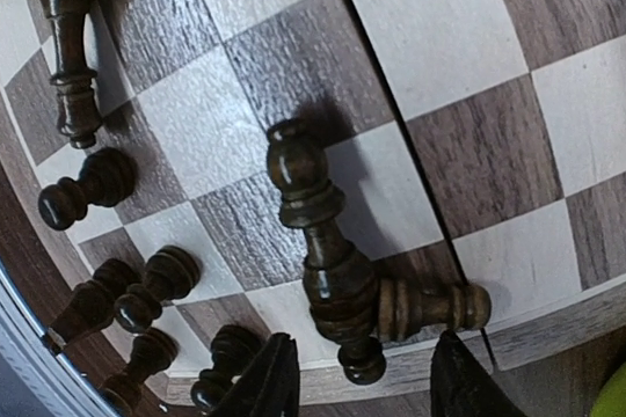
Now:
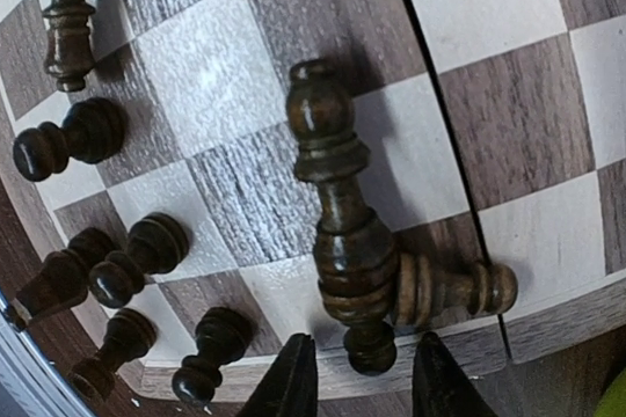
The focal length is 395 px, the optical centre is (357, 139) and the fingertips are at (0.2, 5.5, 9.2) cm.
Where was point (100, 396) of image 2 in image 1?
[129, 407]
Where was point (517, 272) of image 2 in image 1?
[492, 292]
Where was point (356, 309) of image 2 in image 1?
[342, 331]
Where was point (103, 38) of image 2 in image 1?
[107, 95]
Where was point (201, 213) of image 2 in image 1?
[208, 246]
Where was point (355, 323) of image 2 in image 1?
[344, 341]
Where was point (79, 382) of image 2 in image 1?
[110, 396]
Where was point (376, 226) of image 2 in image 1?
[354, 260]
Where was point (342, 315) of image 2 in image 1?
[332, 335]
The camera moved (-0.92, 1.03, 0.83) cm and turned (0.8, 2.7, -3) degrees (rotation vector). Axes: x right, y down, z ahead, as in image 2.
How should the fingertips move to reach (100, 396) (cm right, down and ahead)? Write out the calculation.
Match in image 1: (129, 407)
Lens distortion: too large to triangulate
Estimated depth ≈ 7.7 cm
Right of the camera ≈ -7.1 cm
Down from the camera ≈ 7.1 cm
Offset = (right, down, depth) - fingertips = (-7.1, 7.1, 7.7) - (0.2, 5.5, 9.2) = (-7.3, 1.6, -1.5) cm
Between the fingers? no
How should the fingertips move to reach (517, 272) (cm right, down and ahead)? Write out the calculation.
Match in image 1: (492, 292)
Lens distortion: large, but it has little effect on this depth
Without the rotation = (492, 292) rotated by (-0.8, -2.7, 3) degrees = (464, 302)
Shift in x = 464 - 517 = -53 px
Pixels from centre = 464 - 357 = 107 px
Depth = (focal length · move right - pixels from centre · move ahead) / shift = (395 · (-0.92) - 107 · 0.83) / (-53) = (-363.4 - 88.81) / (-53) = -452.21 / (-53) = 8.5 cm
Right of the camera ≈ 3.8 cm
Down from the camera ≈ 3.2 cm
Offset = (right, down, depth) - fingertips = (3.8, 3.2, 8.5) - (0.2, 5.5, 9.2) = (3.6, -2.3, -0.7) cm
Between the fingers? no
